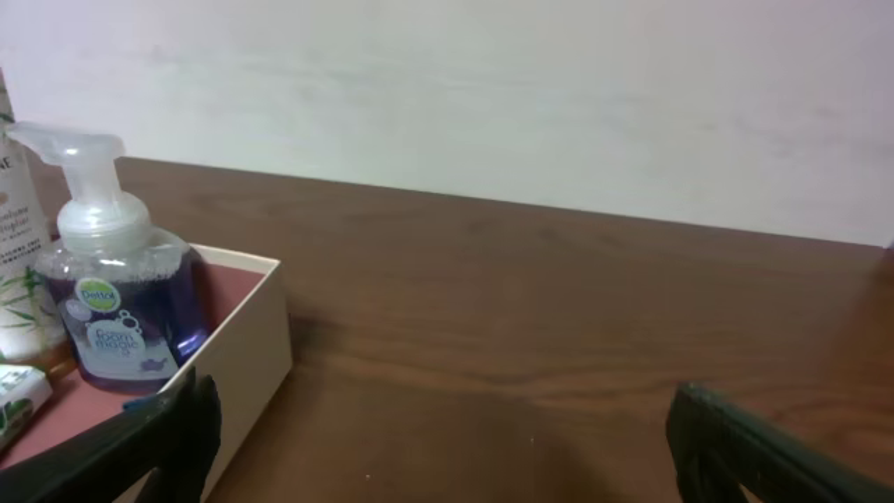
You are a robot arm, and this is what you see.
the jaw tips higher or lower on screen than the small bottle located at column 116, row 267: lower
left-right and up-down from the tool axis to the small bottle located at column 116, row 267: 0.18 metres left and 0.04 metres down
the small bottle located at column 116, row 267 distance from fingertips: 0.23 metres
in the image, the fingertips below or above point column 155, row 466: above
